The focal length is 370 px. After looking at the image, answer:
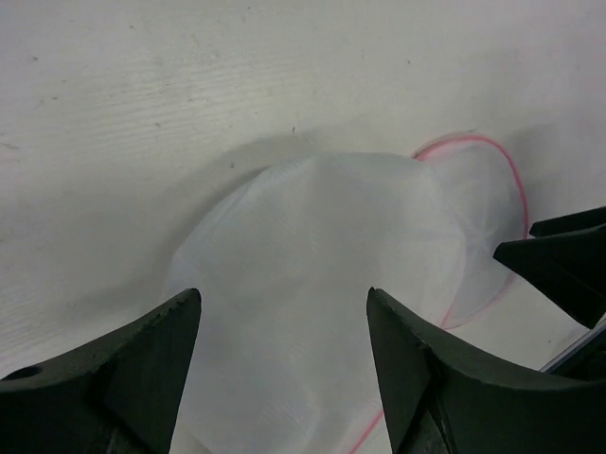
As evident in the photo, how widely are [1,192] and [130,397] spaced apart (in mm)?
140

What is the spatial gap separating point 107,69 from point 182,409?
0.632 feet

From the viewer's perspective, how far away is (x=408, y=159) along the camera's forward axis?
0.885ft

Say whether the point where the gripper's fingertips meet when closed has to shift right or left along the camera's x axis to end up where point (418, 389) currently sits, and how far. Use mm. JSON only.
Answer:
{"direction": "right", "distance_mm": 34}

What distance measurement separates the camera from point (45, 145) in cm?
17.1

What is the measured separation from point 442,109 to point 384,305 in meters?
0.211

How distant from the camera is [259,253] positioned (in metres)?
0.225

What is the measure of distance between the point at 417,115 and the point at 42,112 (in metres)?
0.227

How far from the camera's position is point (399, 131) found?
0.862 feet

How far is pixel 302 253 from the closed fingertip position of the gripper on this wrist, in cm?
8.8

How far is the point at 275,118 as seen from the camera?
22.0cm

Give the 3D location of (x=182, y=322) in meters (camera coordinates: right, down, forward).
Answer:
(-0.042, 0.030, 0.121)

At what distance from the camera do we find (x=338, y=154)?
0.243m

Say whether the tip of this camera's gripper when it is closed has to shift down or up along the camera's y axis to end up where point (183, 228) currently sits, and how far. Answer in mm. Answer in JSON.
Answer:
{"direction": "up", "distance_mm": 25}

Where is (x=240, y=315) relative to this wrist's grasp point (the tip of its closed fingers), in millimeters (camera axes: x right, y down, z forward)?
(-34, 28, 78)

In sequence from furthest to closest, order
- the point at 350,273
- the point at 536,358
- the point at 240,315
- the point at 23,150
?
the point at 536,358
the point at 350,273
the point at 240,315
the point at 23,150

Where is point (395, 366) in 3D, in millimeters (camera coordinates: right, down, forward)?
(25, 40, 106)

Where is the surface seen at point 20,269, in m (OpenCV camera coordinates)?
(-0.138, 0.019, 0.174)

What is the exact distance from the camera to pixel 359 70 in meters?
0.241

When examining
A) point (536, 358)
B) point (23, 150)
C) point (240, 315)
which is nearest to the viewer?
point (23, 150)

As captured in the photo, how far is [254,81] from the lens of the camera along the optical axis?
0.211m

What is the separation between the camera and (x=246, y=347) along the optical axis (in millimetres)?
233

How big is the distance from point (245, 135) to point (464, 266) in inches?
8.42

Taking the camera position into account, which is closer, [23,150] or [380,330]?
[380,330]

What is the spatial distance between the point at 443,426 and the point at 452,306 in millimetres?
263

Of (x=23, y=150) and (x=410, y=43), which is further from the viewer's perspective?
(x=410, y=43)

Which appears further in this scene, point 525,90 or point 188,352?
point 525,90
